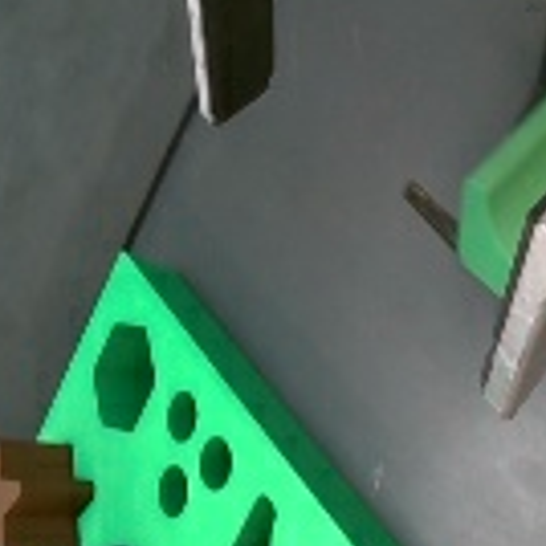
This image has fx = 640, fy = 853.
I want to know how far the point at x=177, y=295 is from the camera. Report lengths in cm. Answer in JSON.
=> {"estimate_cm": 41.1}
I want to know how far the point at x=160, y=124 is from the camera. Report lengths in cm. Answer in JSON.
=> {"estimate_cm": 45.9}
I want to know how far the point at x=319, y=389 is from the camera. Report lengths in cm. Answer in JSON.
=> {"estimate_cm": 37.2}
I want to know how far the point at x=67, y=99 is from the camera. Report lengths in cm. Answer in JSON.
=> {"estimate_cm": 45.0}
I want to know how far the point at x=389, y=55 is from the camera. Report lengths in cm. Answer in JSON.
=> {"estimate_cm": 38.5}
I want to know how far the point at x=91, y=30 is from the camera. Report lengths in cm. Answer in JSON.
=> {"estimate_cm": 44.3}
